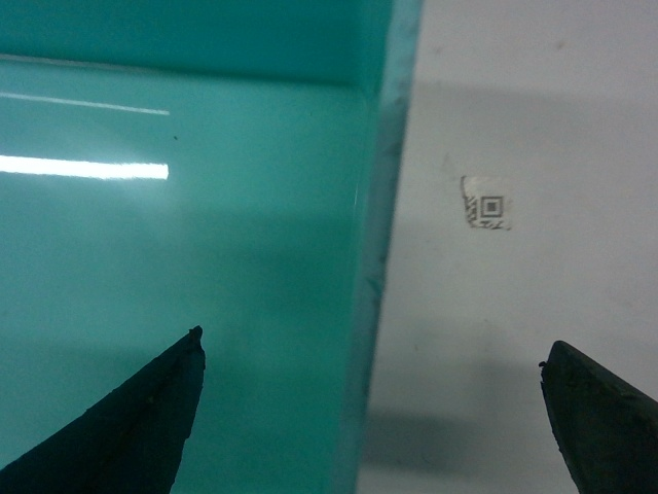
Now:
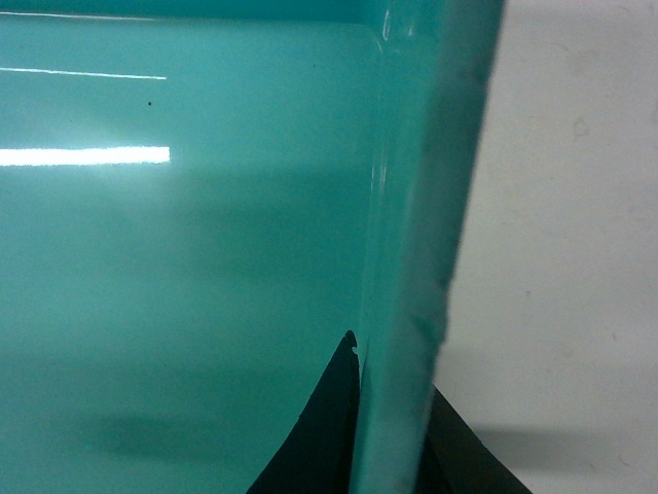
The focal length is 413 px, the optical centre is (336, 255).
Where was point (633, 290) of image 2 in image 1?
[499, 311]
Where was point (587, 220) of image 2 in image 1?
[459, 248]
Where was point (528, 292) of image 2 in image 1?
[410, 306]
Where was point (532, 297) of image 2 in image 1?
[412, 311]
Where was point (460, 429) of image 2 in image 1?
on the gripper
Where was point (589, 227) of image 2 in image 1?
[461, 254]
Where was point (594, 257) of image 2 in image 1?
[466, 280]
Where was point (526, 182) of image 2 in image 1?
[409, 212]
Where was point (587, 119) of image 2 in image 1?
[458, 164]
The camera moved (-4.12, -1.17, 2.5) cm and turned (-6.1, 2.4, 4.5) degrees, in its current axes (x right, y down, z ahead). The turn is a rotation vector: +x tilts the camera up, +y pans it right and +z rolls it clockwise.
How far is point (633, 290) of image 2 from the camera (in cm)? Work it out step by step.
In image 1: (499, 311)
Lens distortion: small
Without the rotation = (499, 311) rotated by (6.1, -2.4, -4.5) degrees = (480, 254)
Shift in x = 480 - 633 = -153 px
Pixels from centre = 480 - 336 = 144 px
Depth = (focal length * move right - pixels from centre * move ahead) / shift = (413 * (-4.12) - 144 * 2.5) / (-153) = (-1701.56 - 360) / (-153) = -2061.56 / (-153) = 13.5 cm
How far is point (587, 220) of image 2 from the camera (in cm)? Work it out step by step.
In image 1: (459, 248)
Lens distortion: small
Without the rotation = (459, 248) rotated by (6.1, -2.4, -4.5) degrees = (439, 195)
Shift in x = 439 - 587 = -148 px
Pixels from centre = 439 - 336 = 103 px
Depth = (focal length * move right - pixels from centre * move ahead) / shift = (413 * (-4.12) - 103 * 2.5) / (-148) = (-1701.56 - 257.5) / (-148) = -1959.06 / (-148) = 13.2 cm
